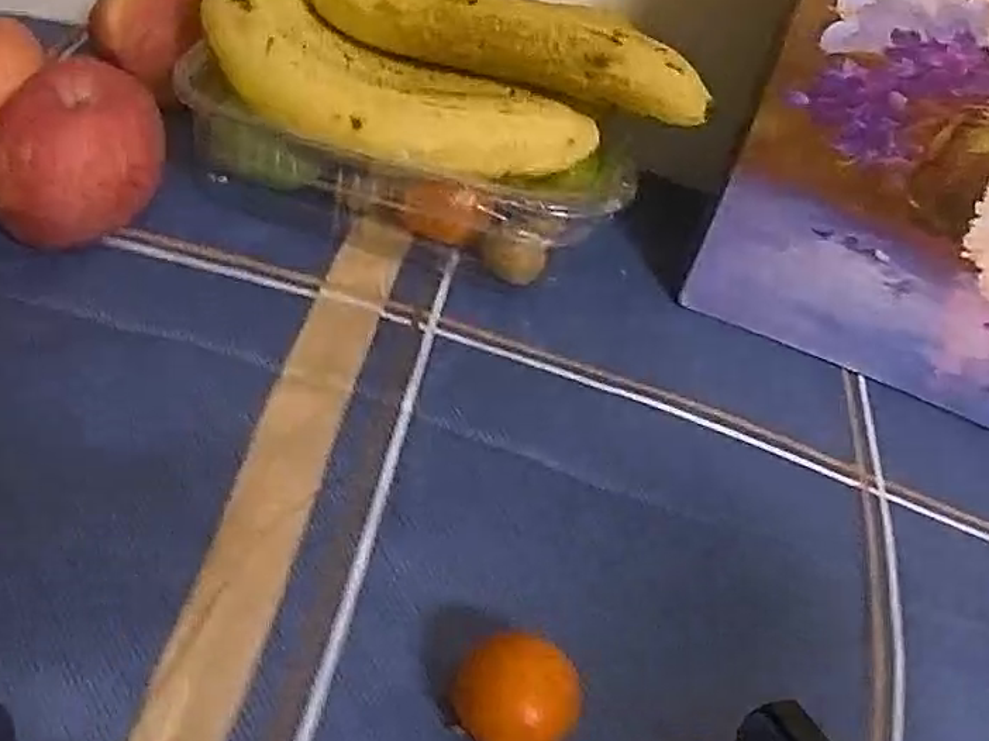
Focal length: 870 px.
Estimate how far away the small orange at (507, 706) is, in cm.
24.2
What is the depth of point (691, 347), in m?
0.349
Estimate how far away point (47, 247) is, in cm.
31.9
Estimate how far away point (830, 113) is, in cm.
29.2
